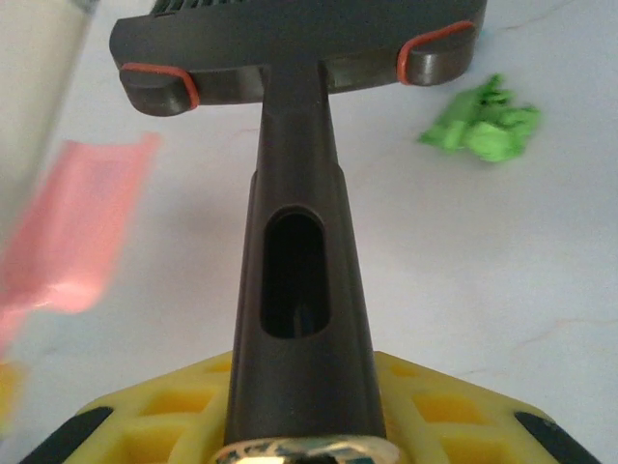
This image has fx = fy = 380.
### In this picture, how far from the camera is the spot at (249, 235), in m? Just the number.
0.076

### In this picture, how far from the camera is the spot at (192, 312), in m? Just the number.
0.359

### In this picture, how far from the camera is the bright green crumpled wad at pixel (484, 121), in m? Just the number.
0.243

